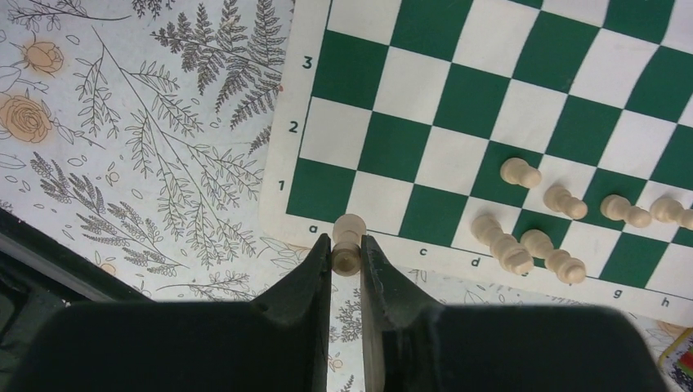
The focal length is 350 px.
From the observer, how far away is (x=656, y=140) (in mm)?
217

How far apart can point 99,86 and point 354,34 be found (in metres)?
0.150

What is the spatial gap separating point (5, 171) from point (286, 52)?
18.9 centimetres

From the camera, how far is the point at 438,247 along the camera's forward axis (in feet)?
0.775

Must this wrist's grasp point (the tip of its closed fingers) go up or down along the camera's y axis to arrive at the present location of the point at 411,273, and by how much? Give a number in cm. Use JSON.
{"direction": "down", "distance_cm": 3.2}

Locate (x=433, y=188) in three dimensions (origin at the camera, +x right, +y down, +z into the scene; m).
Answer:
(0.053, -0.007, 0.223)

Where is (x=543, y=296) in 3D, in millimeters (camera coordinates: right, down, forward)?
(139, 69, 251)

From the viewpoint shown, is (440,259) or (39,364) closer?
(39,364)

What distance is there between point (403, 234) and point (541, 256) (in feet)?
0.288

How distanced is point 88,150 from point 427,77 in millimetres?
208

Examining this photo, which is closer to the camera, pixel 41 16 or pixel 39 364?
pixel 39 364

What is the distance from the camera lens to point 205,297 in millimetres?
245

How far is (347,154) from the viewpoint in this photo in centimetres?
21.6

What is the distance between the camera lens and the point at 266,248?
235mm

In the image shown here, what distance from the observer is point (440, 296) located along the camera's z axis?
25.0cm

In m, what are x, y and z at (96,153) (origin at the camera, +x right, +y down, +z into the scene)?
(-0.155, -0.028, 0.214)

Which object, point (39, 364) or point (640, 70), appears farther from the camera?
point (640, 70)

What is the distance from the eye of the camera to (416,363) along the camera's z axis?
0.149ft

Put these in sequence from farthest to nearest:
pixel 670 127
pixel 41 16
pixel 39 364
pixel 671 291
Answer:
pixel 671 291
pixel 670 127
pixel 41 16
pixel 39 364

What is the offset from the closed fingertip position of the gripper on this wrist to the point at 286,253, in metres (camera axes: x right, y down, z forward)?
(-0.042, 0.018, 0.087)

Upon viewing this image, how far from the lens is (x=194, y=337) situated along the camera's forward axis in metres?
0.032

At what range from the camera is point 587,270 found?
24.4 centimetres

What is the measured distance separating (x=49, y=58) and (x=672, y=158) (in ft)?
1.241

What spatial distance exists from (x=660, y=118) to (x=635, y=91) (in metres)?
0.025

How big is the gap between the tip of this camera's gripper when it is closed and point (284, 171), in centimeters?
8.7

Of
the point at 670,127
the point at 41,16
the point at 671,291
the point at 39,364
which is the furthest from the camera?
the point at 671,291

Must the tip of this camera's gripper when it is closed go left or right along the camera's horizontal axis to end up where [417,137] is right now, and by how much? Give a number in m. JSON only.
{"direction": "right", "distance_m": 0.041}
